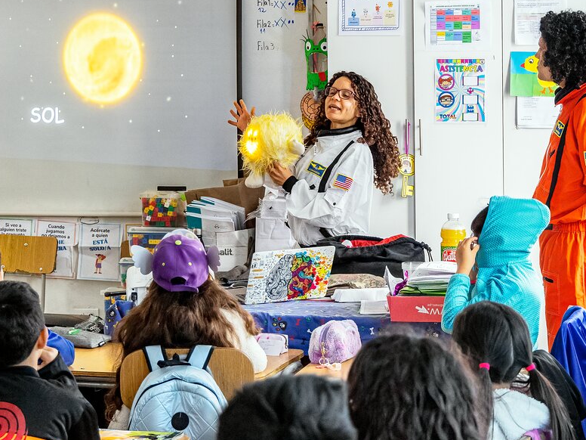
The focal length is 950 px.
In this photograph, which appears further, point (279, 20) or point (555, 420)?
point (279, 20)

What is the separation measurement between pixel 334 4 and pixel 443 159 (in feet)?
3.03

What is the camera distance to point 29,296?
2.04m

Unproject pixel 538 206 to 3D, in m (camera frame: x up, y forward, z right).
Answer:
(0.04, 2.74, 0.69)

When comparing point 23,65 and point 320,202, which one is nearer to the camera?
point 320,202

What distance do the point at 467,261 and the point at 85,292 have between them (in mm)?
3118

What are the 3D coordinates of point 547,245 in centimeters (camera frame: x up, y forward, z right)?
(-10, 378, 99)

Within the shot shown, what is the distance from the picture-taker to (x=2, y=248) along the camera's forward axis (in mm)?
5295

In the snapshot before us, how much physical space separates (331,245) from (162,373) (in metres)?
1.75

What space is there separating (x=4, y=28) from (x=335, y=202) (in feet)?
7.36

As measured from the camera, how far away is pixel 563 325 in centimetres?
241

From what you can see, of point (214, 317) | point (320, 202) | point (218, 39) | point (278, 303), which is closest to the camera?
point (214, 317)

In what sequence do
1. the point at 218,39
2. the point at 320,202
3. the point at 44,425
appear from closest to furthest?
the point at 44,425 → the point at 320,202 → the point at 218,39

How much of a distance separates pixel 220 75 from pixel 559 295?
2341 mm

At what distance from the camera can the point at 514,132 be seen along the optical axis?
15.3 feet

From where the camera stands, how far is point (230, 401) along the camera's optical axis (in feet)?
3.56

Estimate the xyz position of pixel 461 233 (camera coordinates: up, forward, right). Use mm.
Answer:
(-56, 3775, 657)

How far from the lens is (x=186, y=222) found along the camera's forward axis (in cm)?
467

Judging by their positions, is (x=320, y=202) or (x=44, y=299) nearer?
(x=320, y=202)

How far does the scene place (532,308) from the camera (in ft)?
8.83

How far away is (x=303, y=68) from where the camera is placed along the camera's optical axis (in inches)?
204

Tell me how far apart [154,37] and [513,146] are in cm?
201

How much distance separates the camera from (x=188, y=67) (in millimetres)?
5200
